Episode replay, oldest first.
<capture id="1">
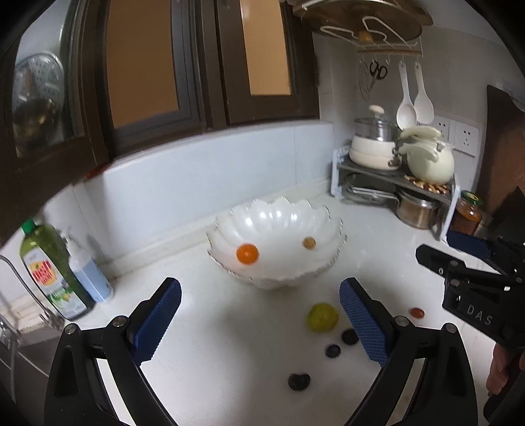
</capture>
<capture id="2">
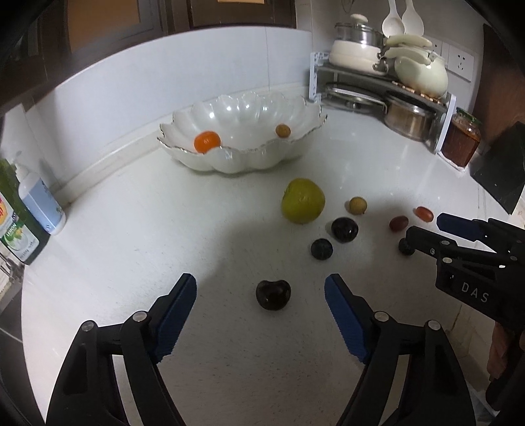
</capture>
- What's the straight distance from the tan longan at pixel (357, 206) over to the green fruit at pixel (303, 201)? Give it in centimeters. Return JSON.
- {"value_cm": 7.4}
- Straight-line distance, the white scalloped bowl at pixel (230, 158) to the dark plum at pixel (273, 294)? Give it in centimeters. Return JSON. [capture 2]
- {"value_cm": 15.5}
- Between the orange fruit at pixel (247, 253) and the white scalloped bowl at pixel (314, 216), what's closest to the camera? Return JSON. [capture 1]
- {"value": "orange fruit"}
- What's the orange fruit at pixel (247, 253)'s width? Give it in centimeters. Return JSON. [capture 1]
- {"value_cm": 4.6}
